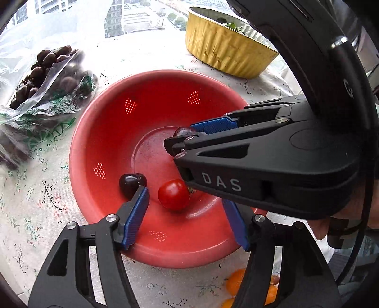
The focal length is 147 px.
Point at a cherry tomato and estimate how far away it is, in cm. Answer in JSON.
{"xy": [174, 195], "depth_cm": 13.2}
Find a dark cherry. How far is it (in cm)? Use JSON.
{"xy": [131, 183], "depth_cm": 13.0}
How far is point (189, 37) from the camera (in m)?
0.239
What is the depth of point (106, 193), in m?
0.113
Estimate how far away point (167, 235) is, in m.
0.112
